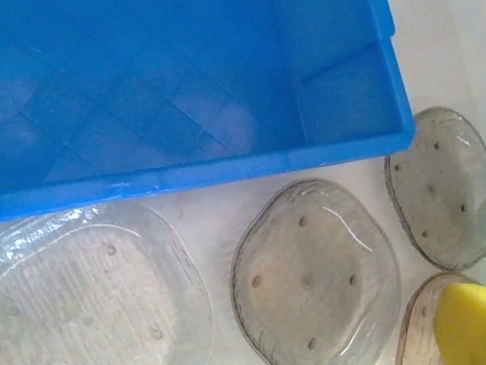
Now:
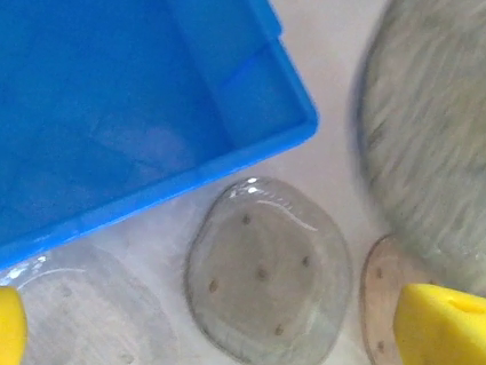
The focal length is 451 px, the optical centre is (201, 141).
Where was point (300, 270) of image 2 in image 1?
[345, 287]
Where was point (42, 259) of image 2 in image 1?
[96, 211]
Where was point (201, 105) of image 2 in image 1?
[282, 93]
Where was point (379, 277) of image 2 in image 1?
[423, 315]
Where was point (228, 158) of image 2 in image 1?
[320, 149]
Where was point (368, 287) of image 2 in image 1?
[411, 324]
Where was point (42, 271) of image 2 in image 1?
[93, 223]
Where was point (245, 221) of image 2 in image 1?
[301, 223]
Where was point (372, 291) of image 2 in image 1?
[413, 328]
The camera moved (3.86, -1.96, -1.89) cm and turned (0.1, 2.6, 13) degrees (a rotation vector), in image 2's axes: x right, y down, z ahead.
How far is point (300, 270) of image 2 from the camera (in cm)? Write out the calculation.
Match in image 1: (345, 287)
Lens distortion: small
Without the rotation = (345, 287) rotated by (-0.1, -2.6, -13) degrees = (352, 252)
Parallax in x = 352 - 300 = 52 px
Pixels from centre = 352 - 201 = 151 px
Depth = (focal length * move right - pixels from centre * move ahead) / parallax = (451 * 3.86 - 151 * (-1.89)) / 52 = (1740.86 - (-285.39)) / 52 = 2026.25 / 52 = 39.0 cm
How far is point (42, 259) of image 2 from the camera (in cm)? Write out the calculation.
Match in image 1: (96, 211)
Lens distortion: small
Without the rotation = (96, 211) rotated by (-0.1, -2.6, -13) degrees = (93, 237)
Parallax in x = 93 - 42 = 51 px
Pixels from centre = 93 - 201 = -108 px
Depth = (focal length * move right - pixels from centre * move ahead) / parallax = (451 * 3.86 - (-108) * (-1.89)) / 51 = (1740.86 - 204.12) / 51 = 1536.74 / 51 = 30.1 cm
